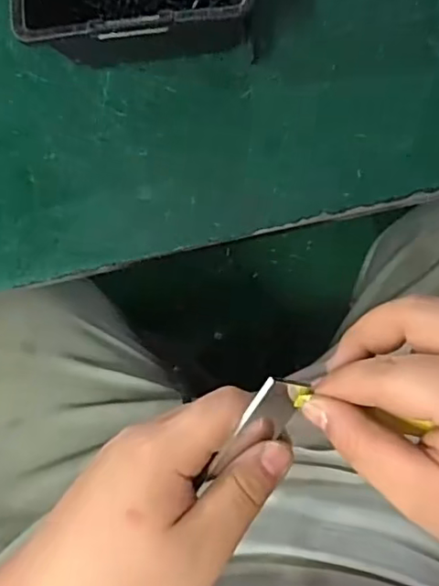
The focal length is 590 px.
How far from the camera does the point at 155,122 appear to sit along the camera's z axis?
1.120ft

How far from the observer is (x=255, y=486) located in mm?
245

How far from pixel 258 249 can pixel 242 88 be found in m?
0.736

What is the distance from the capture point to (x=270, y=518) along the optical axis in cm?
34.3

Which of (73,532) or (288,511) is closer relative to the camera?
(73,532)

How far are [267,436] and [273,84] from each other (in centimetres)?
19.5

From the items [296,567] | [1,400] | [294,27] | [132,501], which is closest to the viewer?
[132,501]

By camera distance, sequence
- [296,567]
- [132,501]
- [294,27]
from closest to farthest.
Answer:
[132,501]
[296,567]
[294,27]

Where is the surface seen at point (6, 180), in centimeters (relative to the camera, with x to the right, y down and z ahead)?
(-12.6, -6.6, 34.7)

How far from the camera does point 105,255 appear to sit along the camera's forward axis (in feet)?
1.109

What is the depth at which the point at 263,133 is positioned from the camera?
0.335 meters

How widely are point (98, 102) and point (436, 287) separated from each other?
0.304 meters

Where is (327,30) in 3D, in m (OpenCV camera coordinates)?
(0.059, -0.145, 0.338)

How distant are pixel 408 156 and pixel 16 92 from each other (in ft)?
0.750

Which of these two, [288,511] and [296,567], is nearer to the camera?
[296,567]

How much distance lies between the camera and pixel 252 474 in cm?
24.6

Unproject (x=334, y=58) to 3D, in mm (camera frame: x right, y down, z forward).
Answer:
(63, -129, 336)

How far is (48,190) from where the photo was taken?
344 mm

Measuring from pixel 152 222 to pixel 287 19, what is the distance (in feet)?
0.447

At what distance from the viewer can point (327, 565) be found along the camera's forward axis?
12.14 inches

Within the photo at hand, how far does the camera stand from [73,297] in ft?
1.803

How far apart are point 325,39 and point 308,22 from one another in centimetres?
1.4

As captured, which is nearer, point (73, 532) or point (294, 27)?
point (73, 532)
